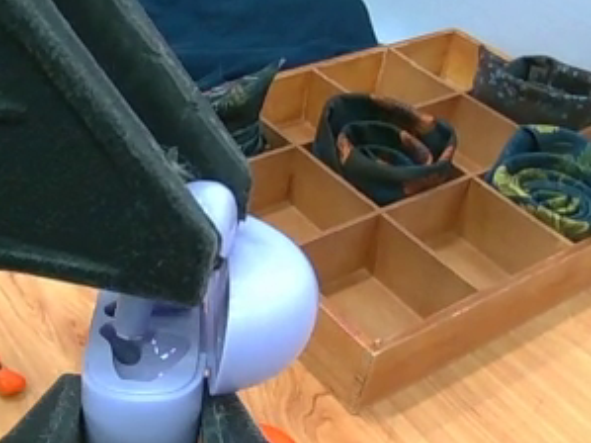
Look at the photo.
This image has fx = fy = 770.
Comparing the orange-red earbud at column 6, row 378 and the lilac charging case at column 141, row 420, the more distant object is the orange-red earbud.
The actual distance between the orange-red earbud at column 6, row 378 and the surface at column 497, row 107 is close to forty-two centimetres.
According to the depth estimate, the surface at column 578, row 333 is fifty-one centimetres from the camera.
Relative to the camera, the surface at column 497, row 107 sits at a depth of sixty-two centimetres.
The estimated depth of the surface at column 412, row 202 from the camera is fifty-one centimetres.
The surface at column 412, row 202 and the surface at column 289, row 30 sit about thirty centimetres from each other.
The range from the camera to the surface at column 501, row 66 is sixty-four centimetres.
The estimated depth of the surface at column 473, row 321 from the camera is forty-five centimetres.
